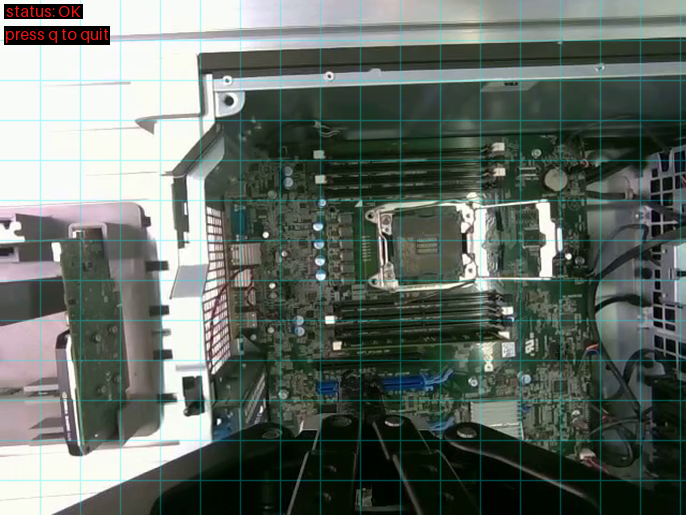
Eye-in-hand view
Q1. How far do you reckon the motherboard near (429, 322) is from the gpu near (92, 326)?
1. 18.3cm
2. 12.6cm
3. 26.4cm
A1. 3

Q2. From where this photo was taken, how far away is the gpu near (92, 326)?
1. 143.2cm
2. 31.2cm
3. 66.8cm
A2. 2

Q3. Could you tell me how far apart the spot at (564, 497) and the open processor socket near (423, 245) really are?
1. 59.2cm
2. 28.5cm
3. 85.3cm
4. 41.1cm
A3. 2

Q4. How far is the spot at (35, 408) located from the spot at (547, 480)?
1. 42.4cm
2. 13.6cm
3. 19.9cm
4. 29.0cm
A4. 1

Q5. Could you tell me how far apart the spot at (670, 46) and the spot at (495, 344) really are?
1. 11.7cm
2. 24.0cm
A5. 2

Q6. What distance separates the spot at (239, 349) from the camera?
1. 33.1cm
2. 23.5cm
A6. 1

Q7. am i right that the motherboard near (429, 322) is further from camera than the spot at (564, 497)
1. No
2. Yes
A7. 2

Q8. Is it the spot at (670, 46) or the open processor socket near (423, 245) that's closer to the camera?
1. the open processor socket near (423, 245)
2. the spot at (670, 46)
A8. 2

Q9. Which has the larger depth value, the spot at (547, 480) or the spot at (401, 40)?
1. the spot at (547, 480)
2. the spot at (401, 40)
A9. 2

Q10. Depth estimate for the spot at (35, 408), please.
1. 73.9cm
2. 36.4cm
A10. 2

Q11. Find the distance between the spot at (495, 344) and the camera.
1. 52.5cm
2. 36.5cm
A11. 2

